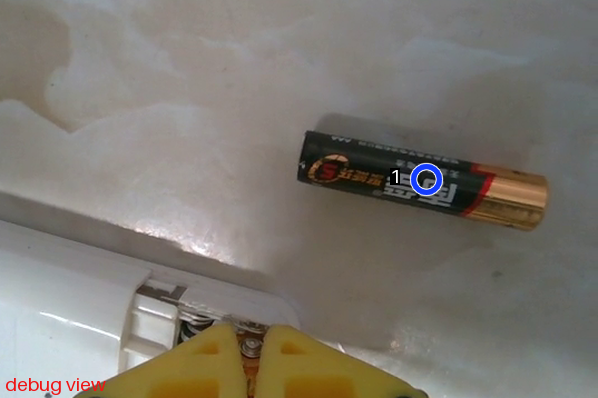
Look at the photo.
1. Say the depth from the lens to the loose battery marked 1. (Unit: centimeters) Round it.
8 cm
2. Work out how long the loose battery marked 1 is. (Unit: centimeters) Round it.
4 cm
